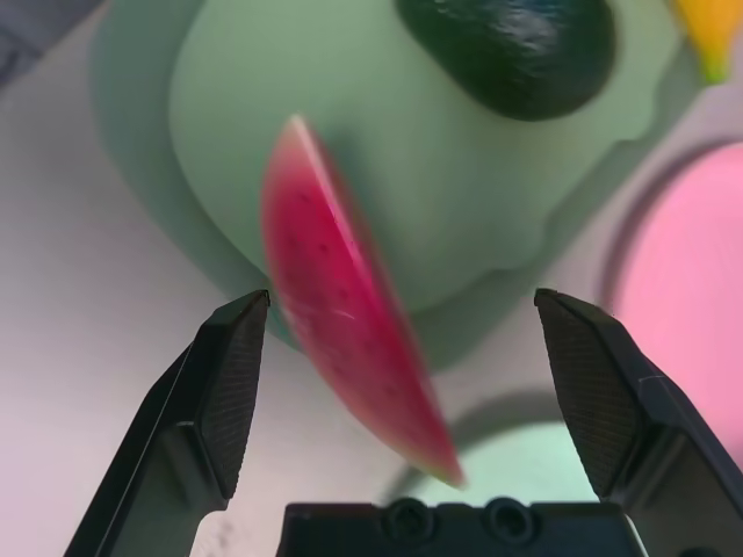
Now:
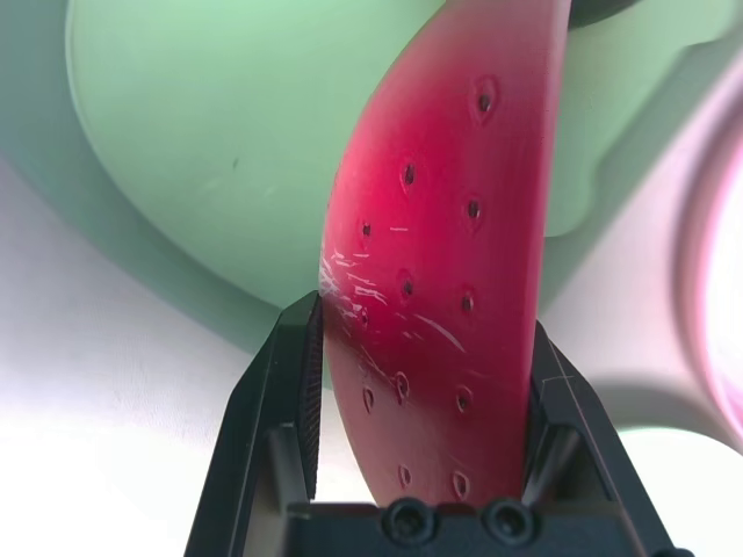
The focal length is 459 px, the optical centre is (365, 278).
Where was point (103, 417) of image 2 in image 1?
[148, 376]
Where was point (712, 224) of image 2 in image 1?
[630, 271]
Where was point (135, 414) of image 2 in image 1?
hidden
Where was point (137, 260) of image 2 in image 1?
[196, 251]
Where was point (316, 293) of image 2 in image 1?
moved
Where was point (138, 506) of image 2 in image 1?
hidden
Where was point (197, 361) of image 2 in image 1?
hidden
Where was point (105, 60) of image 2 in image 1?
[195, 97]
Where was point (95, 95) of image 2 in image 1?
[184, 122]
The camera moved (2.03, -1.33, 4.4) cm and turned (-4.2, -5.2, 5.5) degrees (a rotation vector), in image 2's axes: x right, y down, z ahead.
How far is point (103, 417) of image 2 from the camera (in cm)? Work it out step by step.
Match in image 1: (148, 376)
Lens distortion: small
With the camera's turn undone = (148, 376) rotated by (4.2, 5.2, -5.5) degrees = (208, 356)
Disparity in x = 208 - 103 = 105 px
Pixels from centre = 208 - 365 = -157 px
Depth = (focal length × move right - pixels from centre × move ahead) / disparity = (459 × 2.03 - (-157) × 4.4) / 105 = (931.77 - (-690.8)) / 105 = 1622.57 / 105 = 15.5 cm
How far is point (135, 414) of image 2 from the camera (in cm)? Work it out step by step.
Match in image 1: hidden, so can't triangulate
Depth ≈ 15.6 cm
